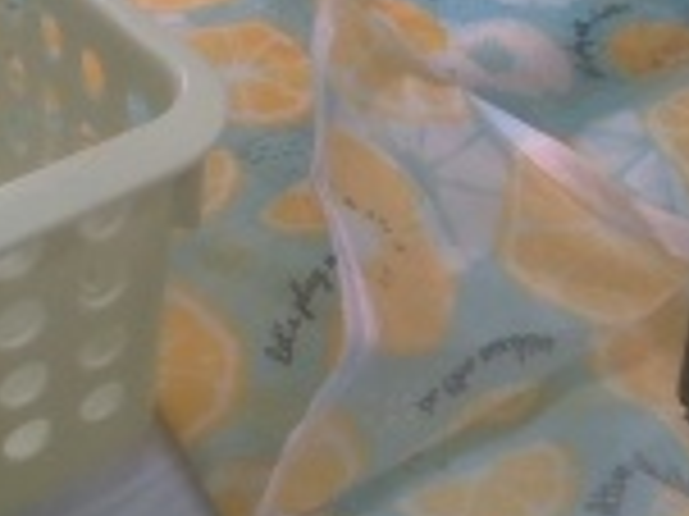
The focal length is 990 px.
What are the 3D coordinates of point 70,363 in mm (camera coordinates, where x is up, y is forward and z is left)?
(-17, 158, 45)

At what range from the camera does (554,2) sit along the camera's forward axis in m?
0.338

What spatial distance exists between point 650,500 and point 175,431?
8.5 cm

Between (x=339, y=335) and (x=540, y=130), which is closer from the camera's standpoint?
(x=339, y=335)

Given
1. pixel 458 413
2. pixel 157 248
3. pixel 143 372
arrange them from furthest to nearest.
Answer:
1. pixel 458 413
2. pixel 143 372
3. pixel 157 248

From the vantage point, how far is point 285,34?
282mm

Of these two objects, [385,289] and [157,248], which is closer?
[157,248]

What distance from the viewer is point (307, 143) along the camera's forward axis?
247mm

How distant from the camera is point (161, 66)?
149 millimetres

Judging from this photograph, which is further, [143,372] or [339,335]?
[339,335]

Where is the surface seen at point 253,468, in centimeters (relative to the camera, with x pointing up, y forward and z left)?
(-3.8, 18.6, 1.8)

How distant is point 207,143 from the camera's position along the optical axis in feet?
0.448

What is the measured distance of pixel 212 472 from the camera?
0.186 m

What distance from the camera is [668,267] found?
235 millimetres

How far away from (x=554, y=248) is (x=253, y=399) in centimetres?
7.8

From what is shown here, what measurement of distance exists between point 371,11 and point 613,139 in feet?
0.282

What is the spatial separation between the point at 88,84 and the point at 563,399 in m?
0.110

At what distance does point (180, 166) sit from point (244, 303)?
0.268 ft

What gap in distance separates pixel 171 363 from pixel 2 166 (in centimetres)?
6.2

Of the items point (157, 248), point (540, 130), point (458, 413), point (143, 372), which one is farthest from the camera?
point (540, 130)

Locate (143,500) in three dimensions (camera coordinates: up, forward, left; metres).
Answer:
(-0.046, 0.189, 0.039)

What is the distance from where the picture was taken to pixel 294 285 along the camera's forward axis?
0.213 m

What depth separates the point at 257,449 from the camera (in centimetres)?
18.8
